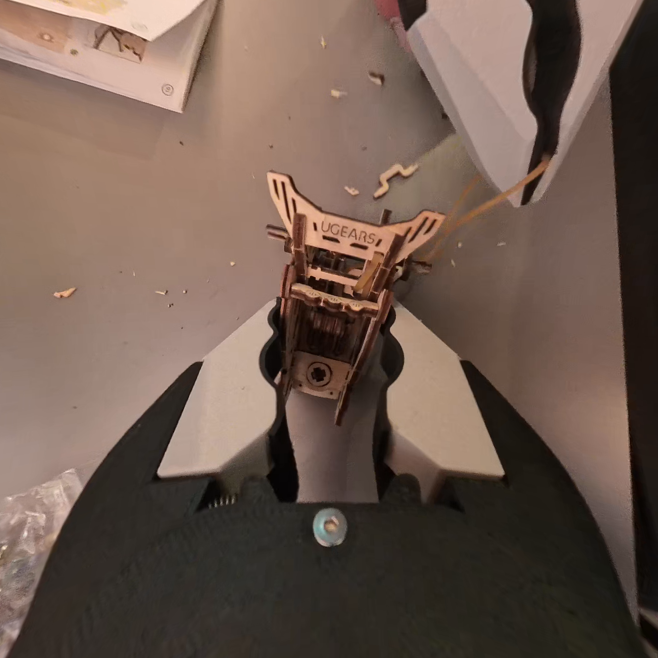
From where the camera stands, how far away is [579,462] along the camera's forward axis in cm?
17.1

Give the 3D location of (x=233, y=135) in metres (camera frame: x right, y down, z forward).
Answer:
(-0.058, -0.117, 0.174)

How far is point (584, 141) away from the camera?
0.589 feet

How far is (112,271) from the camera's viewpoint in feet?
0.552

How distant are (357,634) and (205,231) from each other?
183mm

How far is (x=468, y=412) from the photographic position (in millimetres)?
74

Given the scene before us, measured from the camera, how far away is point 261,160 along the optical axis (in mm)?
174

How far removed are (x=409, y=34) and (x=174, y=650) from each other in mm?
133

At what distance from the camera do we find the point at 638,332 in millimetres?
177

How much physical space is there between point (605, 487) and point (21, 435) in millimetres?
343

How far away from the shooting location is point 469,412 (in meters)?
0.074

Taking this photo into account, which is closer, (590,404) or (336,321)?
(336,321)

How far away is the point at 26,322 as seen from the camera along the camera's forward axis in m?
0.165

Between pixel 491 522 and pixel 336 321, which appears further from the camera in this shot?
pixel 336 321

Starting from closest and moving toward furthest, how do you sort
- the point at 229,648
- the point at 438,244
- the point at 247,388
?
the point at 229,648, the point at 247,388, the point at 438,244

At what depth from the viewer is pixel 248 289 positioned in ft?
0.559

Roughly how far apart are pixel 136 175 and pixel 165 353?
4.22 inches

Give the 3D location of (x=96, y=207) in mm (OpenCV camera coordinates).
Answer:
(-137, -71, 169)

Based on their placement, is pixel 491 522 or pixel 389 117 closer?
pixel 491 522

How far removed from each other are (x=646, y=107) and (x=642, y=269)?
10.6cm

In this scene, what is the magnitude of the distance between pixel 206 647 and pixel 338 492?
14.1cm

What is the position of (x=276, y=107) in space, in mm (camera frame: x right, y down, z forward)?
(-32, -136, 175)

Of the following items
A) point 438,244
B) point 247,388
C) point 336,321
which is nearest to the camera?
point 247,388
